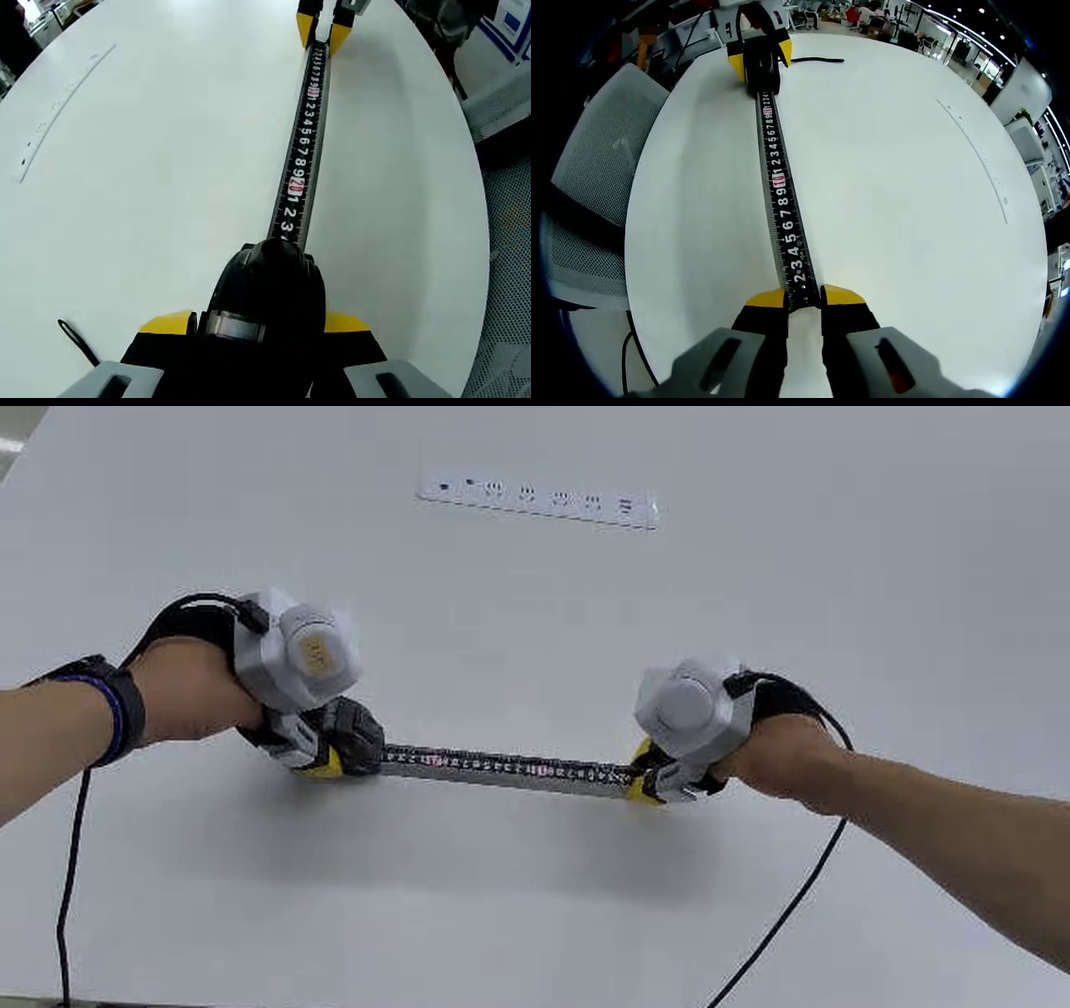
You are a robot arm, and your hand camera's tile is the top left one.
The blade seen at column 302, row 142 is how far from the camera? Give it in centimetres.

Close to 18.5 centimetres.

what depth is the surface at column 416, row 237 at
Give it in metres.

Approximately 0.160 metres.

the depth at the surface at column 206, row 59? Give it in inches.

Close to 9.6 inches.

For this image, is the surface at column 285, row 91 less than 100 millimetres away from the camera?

no

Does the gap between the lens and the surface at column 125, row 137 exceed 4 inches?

yes

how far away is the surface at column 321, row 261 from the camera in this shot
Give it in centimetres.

It's roughly 15.7 centimetres from the lens.

